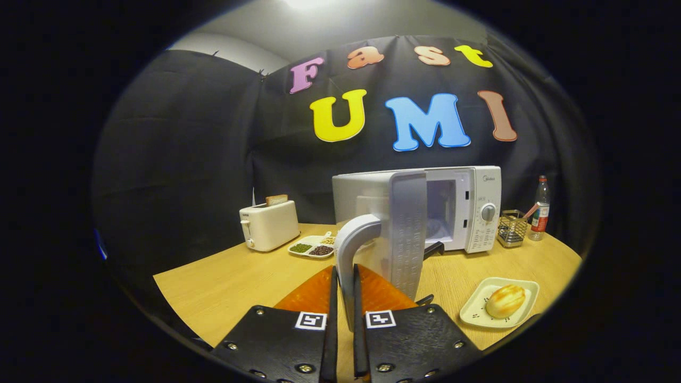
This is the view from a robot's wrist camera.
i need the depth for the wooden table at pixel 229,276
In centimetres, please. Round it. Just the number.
33
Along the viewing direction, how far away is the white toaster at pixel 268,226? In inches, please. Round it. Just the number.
20
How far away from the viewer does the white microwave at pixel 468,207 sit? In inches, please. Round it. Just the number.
13
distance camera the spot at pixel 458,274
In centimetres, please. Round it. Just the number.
26
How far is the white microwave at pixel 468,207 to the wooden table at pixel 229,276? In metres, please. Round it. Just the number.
0.62
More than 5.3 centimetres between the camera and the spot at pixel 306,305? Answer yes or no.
Yes
